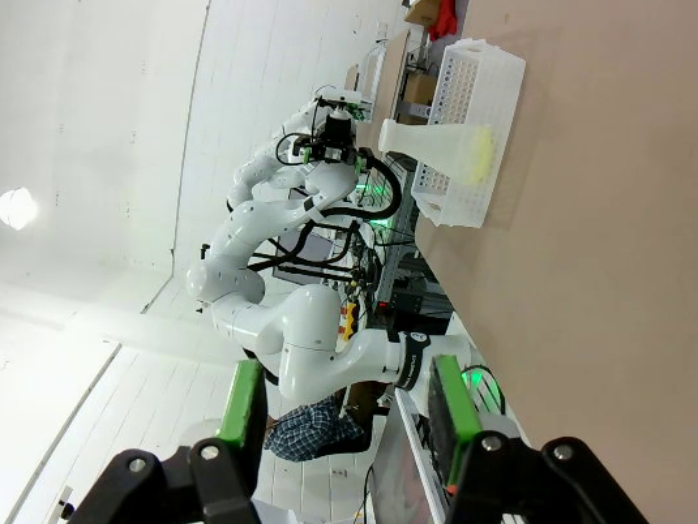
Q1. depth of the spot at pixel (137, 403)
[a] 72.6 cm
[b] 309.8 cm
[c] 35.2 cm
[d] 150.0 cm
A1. [b] 309.8 cm

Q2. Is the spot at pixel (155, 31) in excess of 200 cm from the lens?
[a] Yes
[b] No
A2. [a] Yes

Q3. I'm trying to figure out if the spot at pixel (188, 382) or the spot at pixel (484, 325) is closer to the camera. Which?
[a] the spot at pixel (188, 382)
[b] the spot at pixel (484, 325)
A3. [b] the spot at pixel (484, 325)

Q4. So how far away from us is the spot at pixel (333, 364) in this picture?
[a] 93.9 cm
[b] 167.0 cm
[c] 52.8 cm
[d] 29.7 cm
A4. [a] 93.9 cm

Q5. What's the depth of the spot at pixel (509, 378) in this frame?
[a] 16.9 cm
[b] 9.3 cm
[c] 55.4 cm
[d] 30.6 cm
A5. [c] 55.4 cm

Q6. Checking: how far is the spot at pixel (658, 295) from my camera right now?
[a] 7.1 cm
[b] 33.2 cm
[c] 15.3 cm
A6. [b] 33.2 cm

